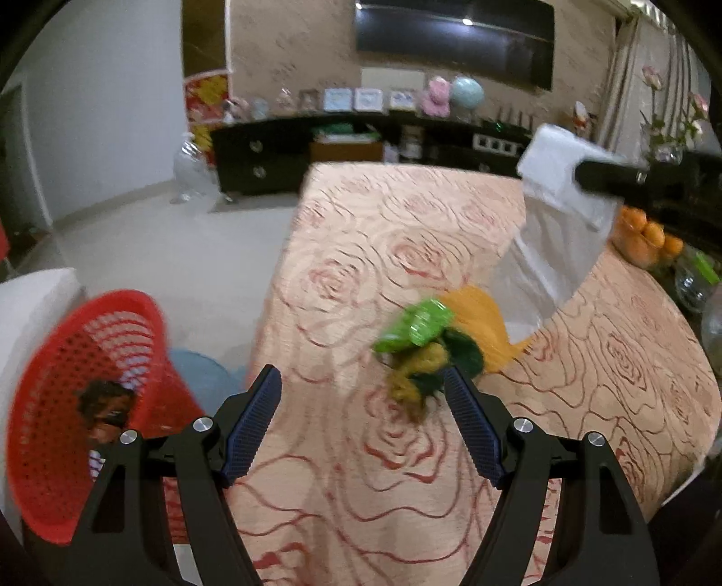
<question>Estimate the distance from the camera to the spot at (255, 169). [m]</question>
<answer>1.213 m</answer>
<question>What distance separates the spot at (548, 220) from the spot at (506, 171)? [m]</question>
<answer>1.360 m</answer>
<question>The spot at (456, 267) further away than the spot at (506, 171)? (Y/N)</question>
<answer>N</answer>
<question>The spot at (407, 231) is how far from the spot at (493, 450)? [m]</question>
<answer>0.311 m</answer>
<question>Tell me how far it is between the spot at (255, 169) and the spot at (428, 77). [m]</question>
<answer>1.141 m</answer>
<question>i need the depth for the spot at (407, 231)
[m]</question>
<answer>0.346 m</answer>
